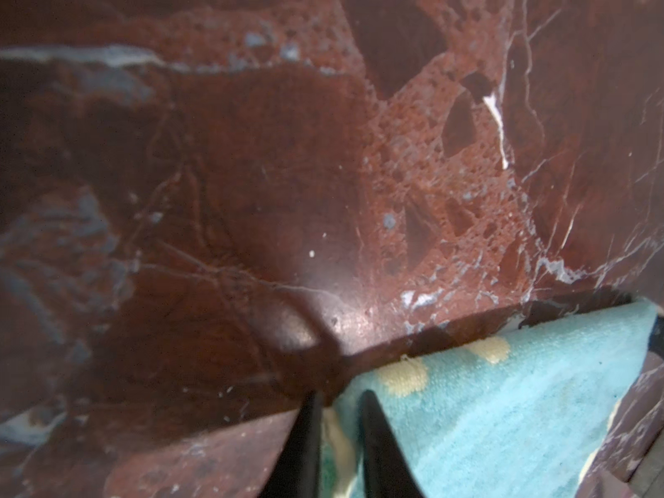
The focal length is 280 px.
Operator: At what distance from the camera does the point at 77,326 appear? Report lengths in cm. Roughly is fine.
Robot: 7 cm
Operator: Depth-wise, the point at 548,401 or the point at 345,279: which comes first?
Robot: the point at 345,279
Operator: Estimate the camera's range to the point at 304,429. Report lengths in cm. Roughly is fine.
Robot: 7 cm
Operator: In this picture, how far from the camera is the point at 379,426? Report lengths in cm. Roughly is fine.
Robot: 8 cm
